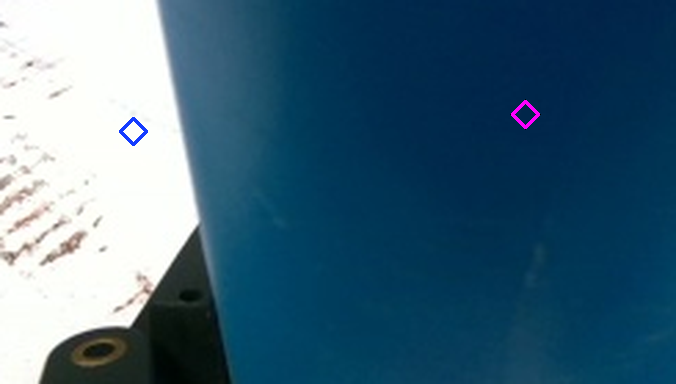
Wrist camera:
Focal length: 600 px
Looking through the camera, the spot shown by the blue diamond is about 24.7 cm away.
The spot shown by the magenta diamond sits 3.8 cm from the camera.
